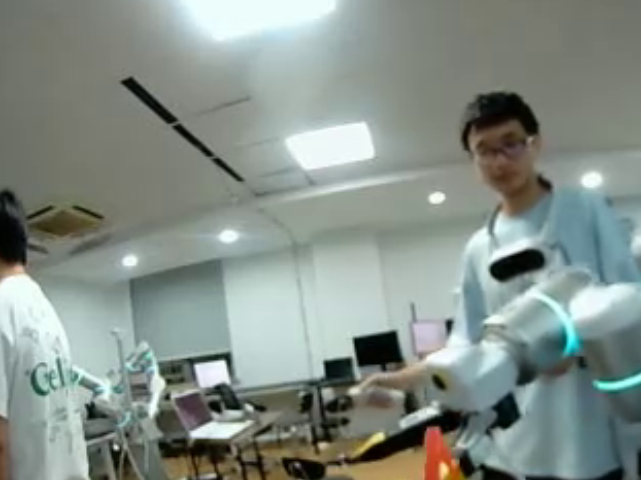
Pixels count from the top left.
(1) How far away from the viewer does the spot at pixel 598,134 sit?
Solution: Roughly 322.8 centimetres from the viewpoint.
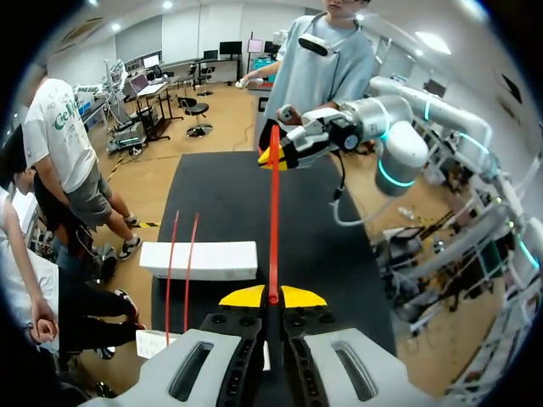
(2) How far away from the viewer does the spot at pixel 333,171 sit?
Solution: Roughly 74.2 centimetres from the viewpoint.
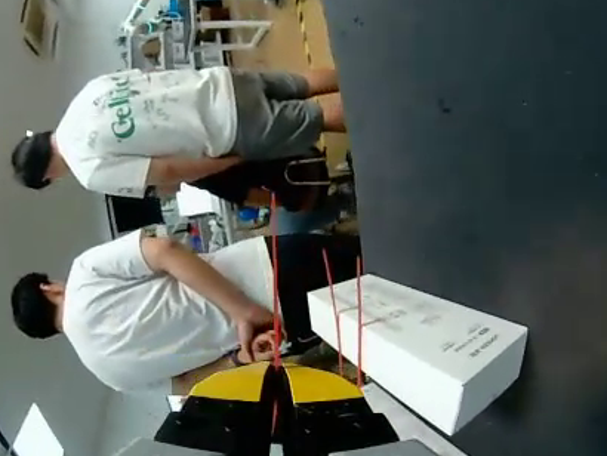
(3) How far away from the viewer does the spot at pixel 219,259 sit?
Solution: Roughly 84.5 centimetres from the viewpoint.
